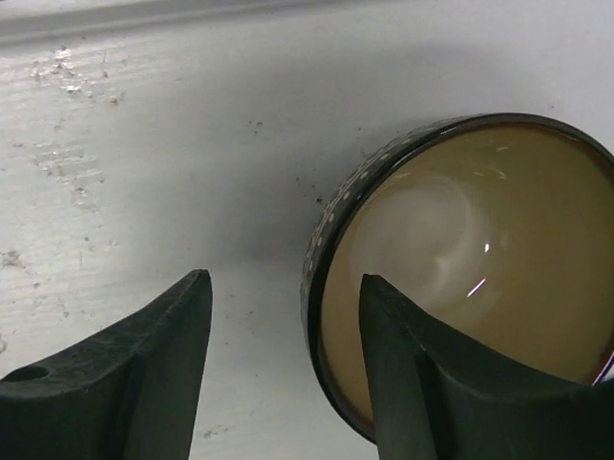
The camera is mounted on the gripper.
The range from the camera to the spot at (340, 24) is 0.18 m.
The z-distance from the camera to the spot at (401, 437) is 0.09 m.
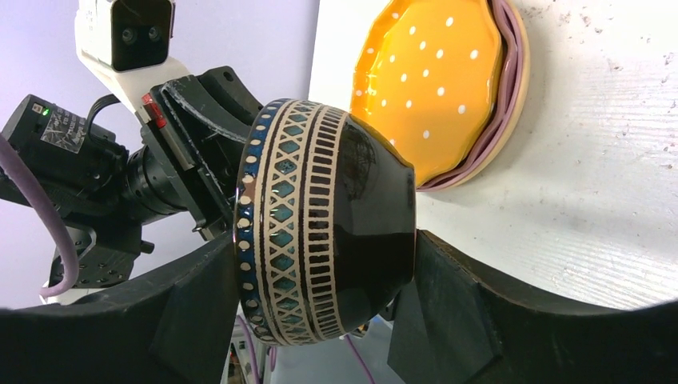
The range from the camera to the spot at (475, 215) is 0.33 m.
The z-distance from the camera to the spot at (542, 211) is 0.27 m.
